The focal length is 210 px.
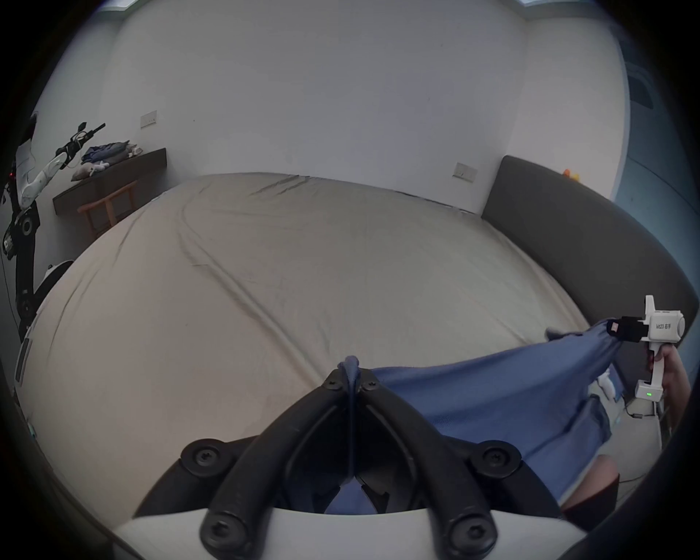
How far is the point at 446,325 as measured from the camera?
0.379 metres

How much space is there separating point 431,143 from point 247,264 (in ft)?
3.964

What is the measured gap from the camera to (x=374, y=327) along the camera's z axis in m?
0.348

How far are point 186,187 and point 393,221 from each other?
3.516 ft

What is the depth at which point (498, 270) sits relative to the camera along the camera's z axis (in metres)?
0.627

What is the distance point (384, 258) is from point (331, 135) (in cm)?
88.3

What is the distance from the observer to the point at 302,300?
0.367 m

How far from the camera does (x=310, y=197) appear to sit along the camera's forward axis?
2.685 ft

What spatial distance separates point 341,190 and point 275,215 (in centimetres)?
46.3

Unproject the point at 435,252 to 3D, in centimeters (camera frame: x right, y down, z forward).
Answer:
(27.0, -9.0, 61.9)

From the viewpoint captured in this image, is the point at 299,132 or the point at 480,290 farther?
the point at 299,132

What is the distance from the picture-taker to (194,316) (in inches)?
11.29

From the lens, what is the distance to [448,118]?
2.930ft

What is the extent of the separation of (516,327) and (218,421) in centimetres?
62.2

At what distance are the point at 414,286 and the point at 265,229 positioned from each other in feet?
1.394

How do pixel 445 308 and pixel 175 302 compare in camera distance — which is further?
pixel 445 308

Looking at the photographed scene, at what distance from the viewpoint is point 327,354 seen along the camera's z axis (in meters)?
0.292

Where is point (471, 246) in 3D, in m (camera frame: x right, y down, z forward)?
(0.483, -0.137, 0.732)

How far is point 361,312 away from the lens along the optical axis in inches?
14.55

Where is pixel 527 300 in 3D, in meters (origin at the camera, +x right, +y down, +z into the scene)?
(0.573, 0.062, 0.513)

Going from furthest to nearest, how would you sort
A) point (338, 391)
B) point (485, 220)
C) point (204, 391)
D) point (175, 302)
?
point (485, 220), point (175, 302), point (204, 391), point (338, 391)

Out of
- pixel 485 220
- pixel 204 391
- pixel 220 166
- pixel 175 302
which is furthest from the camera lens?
pixel 485 220

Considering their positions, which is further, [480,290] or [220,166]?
[220,166]
